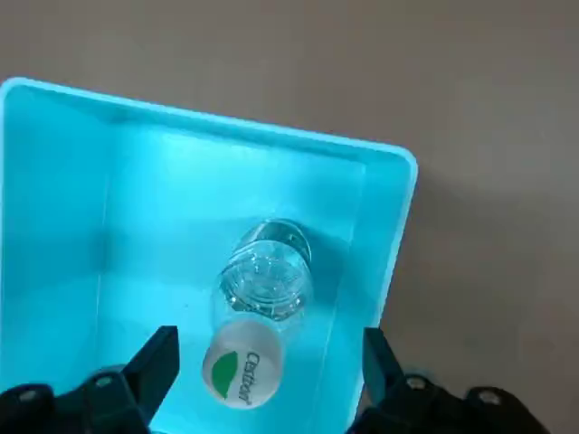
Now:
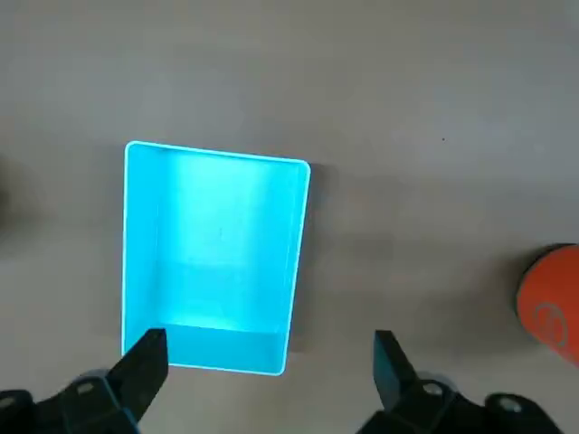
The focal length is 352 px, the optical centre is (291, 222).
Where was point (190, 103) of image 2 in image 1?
[172, 31]
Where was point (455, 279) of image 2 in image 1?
out of view
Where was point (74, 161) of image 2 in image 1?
out of view
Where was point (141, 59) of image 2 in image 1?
out of view
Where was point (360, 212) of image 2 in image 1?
[473, 260]
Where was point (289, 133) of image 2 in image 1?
[356, 101]
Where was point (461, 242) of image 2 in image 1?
out of view
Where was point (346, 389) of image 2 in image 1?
out of view
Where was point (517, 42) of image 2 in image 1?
out of view
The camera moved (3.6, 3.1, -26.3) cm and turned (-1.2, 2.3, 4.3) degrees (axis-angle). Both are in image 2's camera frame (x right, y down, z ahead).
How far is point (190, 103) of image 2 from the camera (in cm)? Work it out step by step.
Same point in image 1: (172, 31)
Lens distortion: small
Corrected for the turn = (172, 31) rotated by (1.2, -2.3, -4.3) degrees = (140, 29)
Parallax in y = 29 - 103 = -74 px
Pixels from centre = 29 - 222 = -193 px
Depth = (focal length * move down - pixels from centre * move ahead) / parallax = (352 * 3.1 - (-193) * (-26.3)) / (-74) = (1091.2 - 5075.9) / (-74) = -3984.7 / (-74) = 53.8 cm
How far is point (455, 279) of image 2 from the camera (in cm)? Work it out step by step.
Same point in image 1: out of view, so can't triangulate
Depth ≈ 60.6 cm
